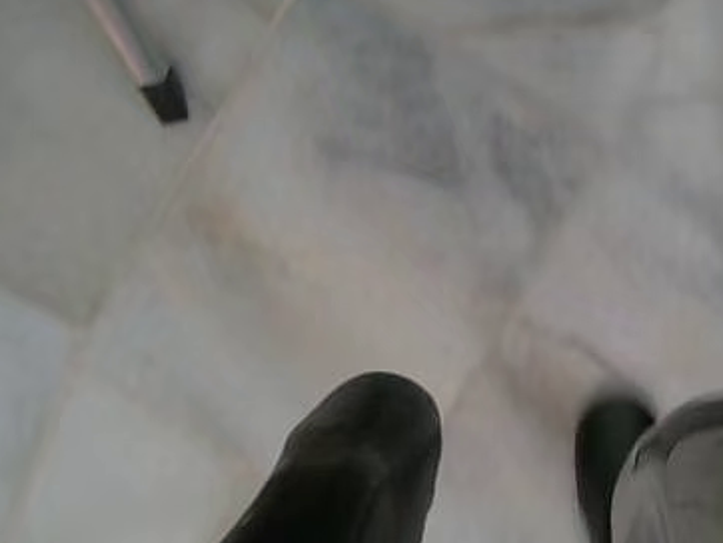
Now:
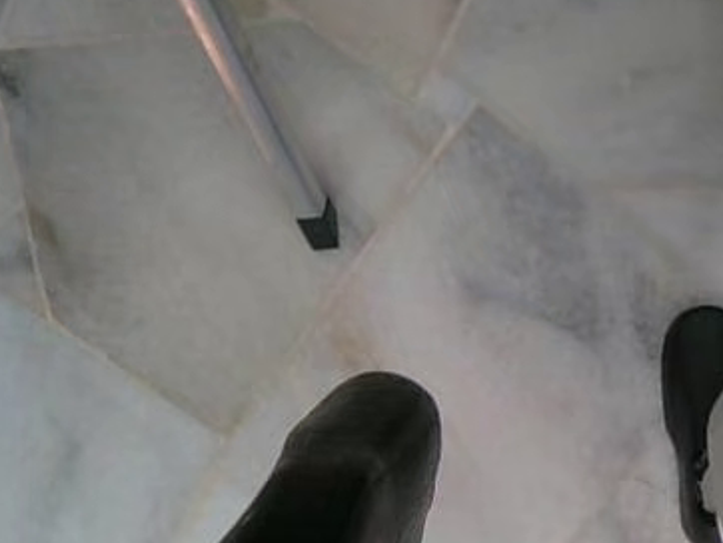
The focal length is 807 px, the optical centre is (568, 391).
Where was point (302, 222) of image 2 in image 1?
[146, 91]
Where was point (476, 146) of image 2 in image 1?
[318, 7]
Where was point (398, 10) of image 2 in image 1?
out of view
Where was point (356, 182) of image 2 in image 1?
[200, 54]
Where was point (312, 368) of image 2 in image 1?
[171, 246]
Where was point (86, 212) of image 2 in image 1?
out of view
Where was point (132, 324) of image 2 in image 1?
out of view
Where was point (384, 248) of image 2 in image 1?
[235, 116]
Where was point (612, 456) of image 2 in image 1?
[489, 300]
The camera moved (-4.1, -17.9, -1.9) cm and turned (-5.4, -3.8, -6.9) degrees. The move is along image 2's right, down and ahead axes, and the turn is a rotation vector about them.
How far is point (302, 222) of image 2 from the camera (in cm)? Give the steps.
Match in image 1: (146, 91)
Lens distortion: small
Without the rotation = (146, 91) rotated by (5.4, 3.8, 6.9) degrees = (239, -35)
Shift in y = -35 - 222 = -257 px
Pixels from centre = -35 - 391 = -426 px
Depth = (focal length * move down - pixels from centre * move ahead) / shift = (807 * (-17.9) - (-426) * (-1.9)) / (-257) = (-14445.3 - 809.4) / (-257) = -15254.7 / (-257) = 59.4 cm
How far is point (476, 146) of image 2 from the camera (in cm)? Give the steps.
Match in image 1: (318, 7)
Lens distortion: small
Without the rotation = (318, 7) rotated by (5.4, 3.8, 6.9) degrees = (418, -109)
Shift in y = -109 - 146 = -255 px
Pixels from centre = -109 - 391 = -500 px
Depth = (focal length * move down - pixels from centre * move ahead) / shift = (807 * (-17.9) - (-500) * (-1.9)) / (-255) = (-14445.3 - 950) / (-255) = -15395.3 / (-255) = 60.4 cm
